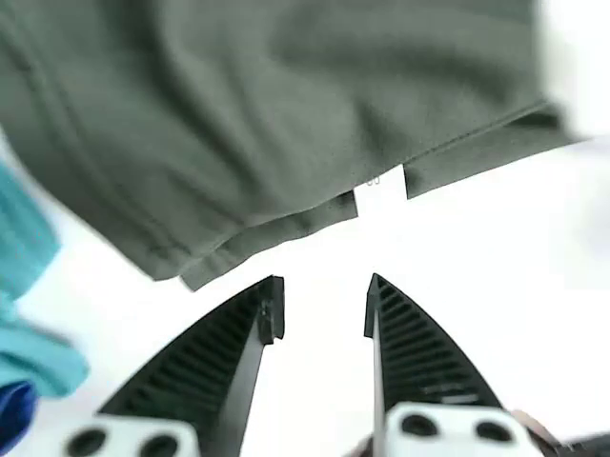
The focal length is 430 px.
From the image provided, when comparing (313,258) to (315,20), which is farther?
(313,258)

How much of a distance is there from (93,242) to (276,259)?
0.07m

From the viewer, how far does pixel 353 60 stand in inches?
4.92

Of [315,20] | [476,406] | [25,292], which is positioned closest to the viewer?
[476,406]

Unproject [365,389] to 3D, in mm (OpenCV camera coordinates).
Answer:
(29, 77, 204)

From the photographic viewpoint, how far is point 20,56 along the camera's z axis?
11.9 cm

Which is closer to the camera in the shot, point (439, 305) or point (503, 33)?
point (503, 33)

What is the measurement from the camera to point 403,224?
0.522ft

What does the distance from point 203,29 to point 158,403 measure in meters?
0.10

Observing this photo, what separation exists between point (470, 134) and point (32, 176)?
0.14 m

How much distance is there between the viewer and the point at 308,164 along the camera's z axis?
0.14 meters

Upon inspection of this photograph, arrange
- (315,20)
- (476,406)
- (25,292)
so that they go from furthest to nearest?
(25,292)
(315,20)
(476,406)

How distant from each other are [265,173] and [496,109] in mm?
74

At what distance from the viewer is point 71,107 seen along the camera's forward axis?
125mm

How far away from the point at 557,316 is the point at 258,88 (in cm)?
16.0

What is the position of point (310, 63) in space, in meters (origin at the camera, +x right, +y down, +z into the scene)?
(0.002, -0.048, 0.125)

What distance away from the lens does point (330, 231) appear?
0.519 ft

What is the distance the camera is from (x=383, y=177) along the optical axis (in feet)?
0.48

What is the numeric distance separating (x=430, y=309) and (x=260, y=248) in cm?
7.8

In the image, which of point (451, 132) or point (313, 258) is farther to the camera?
point (313, 258)

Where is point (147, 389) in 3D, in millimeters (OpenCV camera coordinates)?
(-31, 32, 84)

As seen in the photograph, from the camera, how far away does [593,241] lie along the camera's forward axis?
0.560ft

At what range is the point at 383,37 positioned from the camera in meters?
0.12
